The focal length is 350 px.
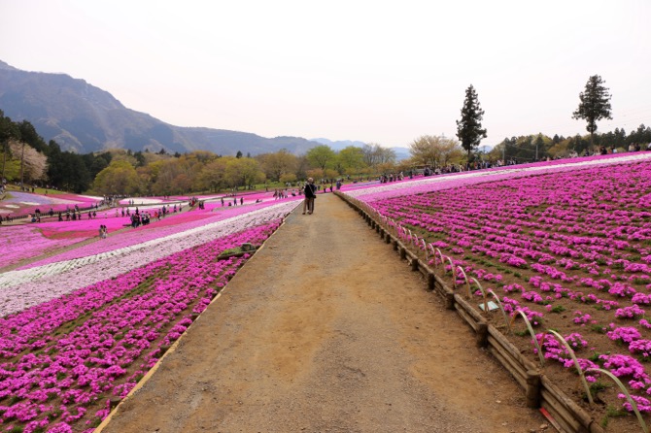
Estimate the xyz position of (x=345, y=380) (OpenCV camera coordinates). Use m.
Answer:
(0.38, 3.14, 6.77)

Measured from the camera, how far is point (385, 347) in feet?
25.8

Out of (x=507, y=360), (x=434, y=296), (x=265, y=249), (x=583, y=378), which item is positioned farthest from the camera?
(x=265, y=249)

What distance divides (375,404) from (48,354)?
10.4 meters

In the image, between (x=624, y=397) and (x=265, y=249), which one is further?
(x=265, y=249)

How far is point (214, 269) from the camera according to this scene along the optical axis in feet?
51.7

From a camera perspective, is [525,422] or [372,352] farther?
[372,352]

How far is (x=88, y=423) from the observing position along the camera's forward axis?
22.5ft

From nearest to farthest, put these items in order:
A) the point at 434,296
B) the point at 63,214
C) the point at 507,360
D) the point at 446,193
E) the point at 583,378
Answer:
the point at 583,378, the point at 507,360, the point at 434,296, the point at 446,193, the point at 63,214

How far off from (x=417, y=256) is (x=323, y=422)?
8454mm

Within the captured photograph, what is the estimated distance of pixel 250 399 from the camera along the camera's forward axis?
6422 mm

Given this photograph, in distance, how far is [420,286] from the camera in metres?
11.1

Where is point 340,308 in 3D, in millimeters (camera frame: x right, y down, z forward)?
(428, 2609, 10016)

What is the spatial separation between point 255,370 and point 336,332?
2.22 m

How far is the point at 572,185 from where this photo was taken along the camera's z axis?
808 inches

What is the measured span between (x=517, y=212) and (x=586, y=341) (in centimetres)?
1208

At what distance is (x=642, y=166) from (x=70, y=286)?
33705 millimetres

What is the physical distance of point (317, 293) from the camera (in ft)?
36.9

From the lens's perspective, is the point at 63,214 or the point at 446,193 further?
the point at 63,214

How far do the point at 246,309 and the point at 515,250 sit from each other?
921 centimetres

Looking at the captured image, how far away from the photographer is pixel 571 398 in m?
5.30

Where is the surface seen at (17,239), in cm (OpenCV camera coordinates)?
(-3406, 253, 3903)

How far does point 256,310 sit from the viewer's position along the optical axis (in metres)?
10.3
